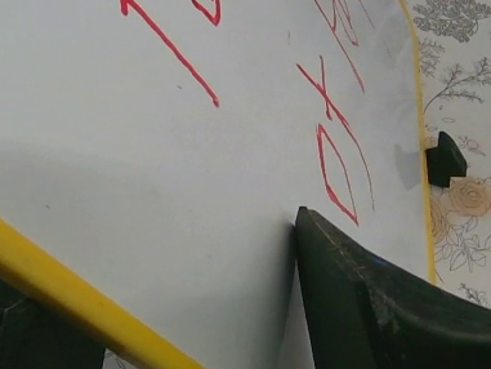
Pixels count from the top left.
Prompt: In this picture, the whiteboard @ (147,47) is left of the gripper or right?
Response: Left

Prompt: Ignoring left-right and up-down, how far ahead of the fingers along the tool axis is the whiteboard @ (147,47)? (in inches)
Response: Approximately 0.5 in

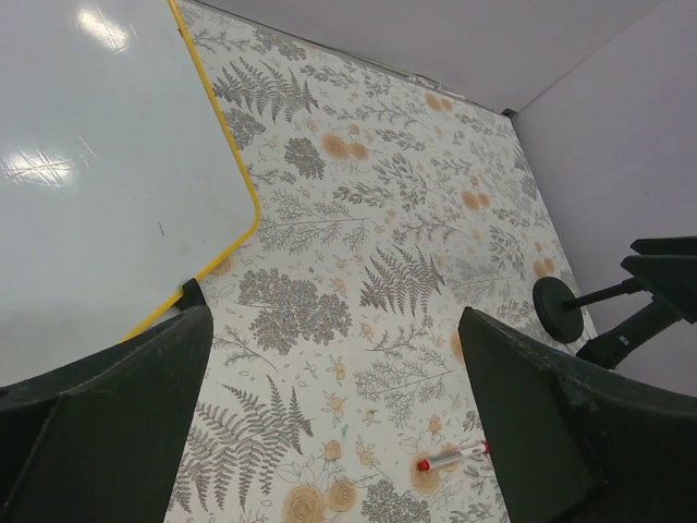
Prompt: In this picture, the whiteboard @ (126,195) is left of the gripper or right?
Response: Left

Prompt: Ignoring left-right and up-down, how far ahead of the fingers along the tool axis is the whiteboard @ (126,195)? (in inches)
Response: Approximately 6.1 in

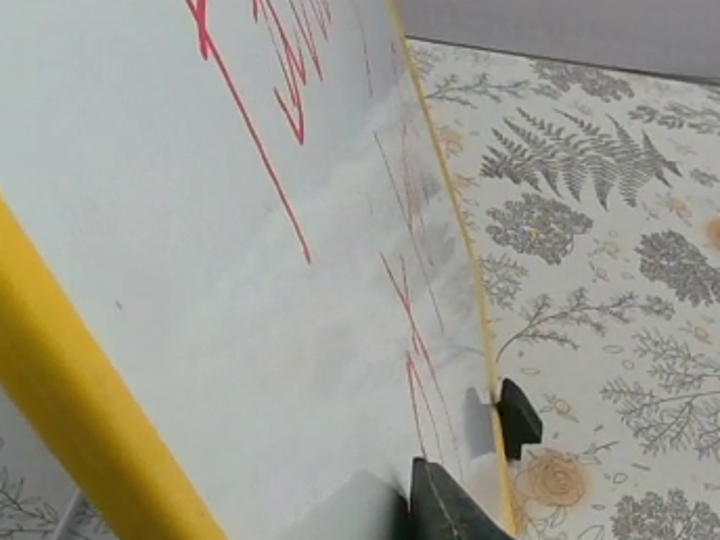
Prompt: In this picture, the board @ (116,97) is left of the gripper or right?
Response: Left

